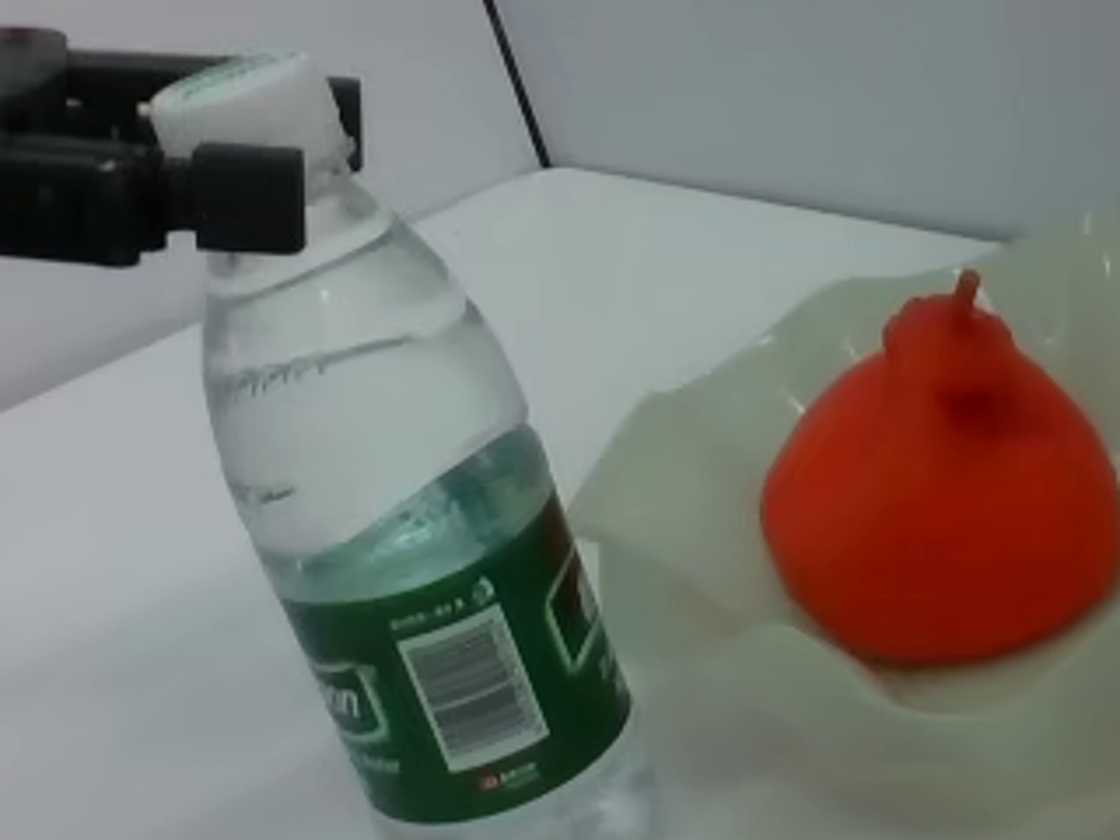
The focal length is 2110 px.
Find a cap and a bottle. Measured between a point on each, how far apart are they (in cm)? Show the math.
Cap: at (257, 99), depth ~ 38.2 cm
Bottle: at (383, 453), depth ~ 40.1 cm
Gap in the image plane ~ 6.6 cm
Depth gap = 40.1 - 38.2 = 1.9 cm
Total distance = sqrt(gap in the image plane**2 + depth gap**2) = sqrt(6.6**2 + 1.9**2) = 6.9 cm
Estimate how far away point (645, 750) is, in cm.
46.2
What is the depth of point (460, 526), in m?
0.408
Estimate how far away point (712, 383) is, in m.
0.538
